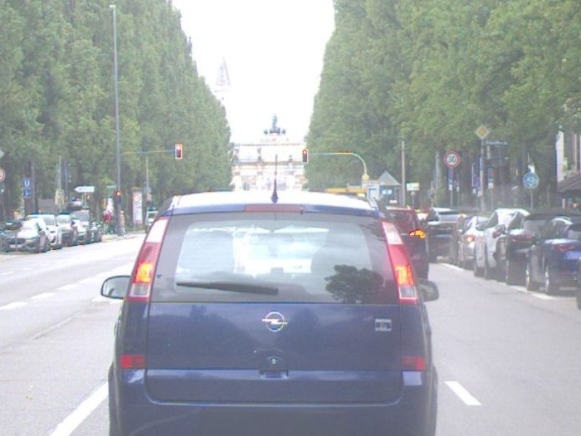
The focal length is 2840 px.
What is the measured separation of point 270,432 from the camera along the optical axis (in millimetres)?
13499

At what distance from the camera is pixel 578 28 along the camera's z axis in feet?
244

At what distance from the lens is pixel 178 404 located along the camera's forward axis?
13511 mm

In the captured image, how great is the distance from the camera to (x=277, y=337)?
44.2 ft
